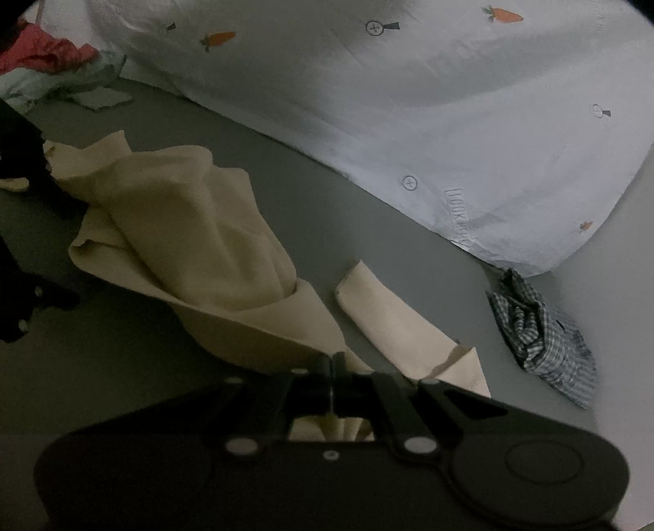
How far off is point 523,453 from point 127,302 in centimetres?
25.4

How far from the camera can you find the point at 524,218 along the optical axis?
20.37 inches

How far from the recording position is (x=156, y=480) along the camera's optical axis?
3.9 cm

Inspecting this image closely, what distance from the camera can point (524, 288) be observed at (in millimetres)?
444

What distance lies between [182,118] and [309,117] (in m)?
0.24

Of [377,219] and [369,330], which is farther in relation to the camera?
[377,219]

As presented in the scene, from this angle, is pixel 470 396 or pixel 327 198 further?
pixel 327 198

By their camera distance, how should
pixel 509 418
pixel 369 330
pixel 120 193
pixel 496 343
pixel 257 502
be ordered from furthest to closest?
pixel 496 343 → pixel 369 330 → pixel 120 193 → pixel 509 418 → pixel 257 502

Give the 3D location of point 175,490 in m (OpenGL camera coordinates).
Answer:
(-0.027, -0.036, -0.037)

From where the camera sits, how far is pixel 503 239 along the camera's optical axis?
1.823 feet

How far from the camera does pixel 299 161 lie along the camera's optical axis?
1.676 ft

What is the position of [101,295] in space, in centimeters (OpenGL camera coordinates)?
(-18.5, -1.1, -18.9)

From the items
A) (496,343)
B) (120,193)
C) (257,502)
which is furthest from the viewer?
(496,343)

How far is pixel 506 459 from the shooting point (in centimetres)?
4.5

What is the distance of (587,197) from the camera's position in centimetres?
45.3

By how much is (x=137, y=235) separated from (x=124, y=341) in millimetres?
81

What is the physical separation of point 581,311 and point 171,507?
2.606 feet

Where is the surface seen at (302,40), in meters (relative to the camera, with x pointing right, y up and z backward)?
(-0.051, 0.390, -0.374)

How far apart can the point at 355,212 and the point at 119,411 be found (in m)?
0.42

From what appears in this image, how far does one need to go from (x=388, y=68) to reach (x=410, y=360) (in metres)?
0.43

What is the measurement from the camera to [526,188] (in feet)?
1.56

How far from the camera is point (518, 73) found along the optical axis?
34.8cm
